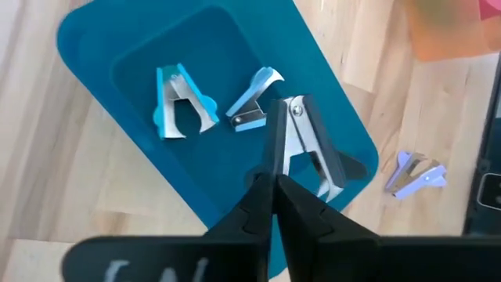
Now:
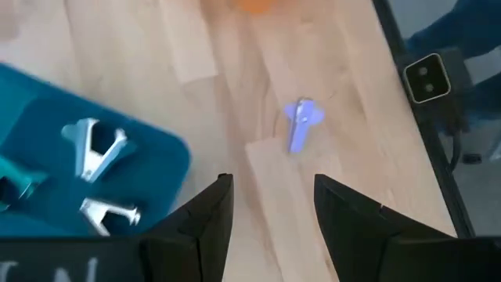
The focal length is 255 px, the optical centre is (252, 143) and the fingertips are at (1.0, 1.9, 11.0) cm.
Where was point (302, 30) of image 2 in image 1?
[441, 95]
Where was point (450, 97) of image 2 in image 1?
out of view
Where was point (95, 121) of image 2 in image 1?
[280, 77]
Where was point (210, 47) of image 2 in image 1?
[378, 64]
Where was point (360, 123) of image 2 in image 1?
[436, 196]
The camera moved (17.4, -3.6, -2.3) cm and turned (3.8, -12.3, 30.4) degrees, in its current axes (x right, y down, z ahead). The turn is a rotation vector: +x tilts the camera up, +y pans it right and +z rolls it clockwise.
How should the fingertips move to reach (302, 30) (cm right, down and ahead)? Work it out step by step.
Match in image 1: (441, 95)
Lens distortion: small
Without the rotation = (441, 95) rotated by (-3.8, 12.3, -30.4) degrees = (474, -15)
Disparity in x = 474 − 302 = 172 px
Pixels from centre = 474 − 252 = 222 px
Depth = (focal length × move right − pixels from centre × move ahead) / disparity = (255 × 17.4 − 222 × (-2.3)) / 172 = (4437 − (-510.6)) / 172 = 4947.6 / 172 = 28.8 cm
Right of the camera = (x − centre x) × depth / focal length = (302 − 252) × 28.8 / 255 = 5.6 cm
Down from the camera = (y − centre y) × depth / focal length = (30 − 143) × 28.8 / 255 = -12.8 cm
Offset = (right, down, depth) − fingertips = (5.6, -12.8, 28.8) − (1.0, 1.9, 11.0) = (4.6, -14.7, 17.8) cm
Is that point where the fingertips would close? no
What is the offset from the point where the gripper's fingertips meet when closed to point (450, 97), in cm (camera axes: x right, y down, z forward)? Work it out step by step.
Match in image 1: out of view, so can't triangulate
Depth by eye ≈ 24.5 cm
Right of the camera ≈ 19.3 cm
Down from the camera ≈ -4.5 cm
Offset = (right, down, depth) − fingertips = (19.3, -4.5, 24.5) − (1.0, 1.9, 11.0) = (18.3, -6.4, 13.5) cm
Is that point where the fingertips would close? no
